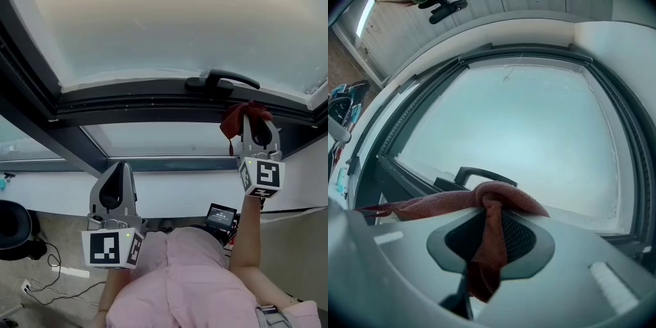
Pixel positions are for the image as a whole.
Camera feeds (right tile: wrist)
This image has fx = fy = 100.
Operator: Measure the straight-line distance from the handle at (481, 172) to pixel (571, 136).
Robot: 23.8 centimetres
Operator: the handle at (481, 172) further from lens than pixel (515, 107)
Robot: nope
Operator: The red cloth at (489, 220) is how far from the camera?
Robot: 9.6 centimetres
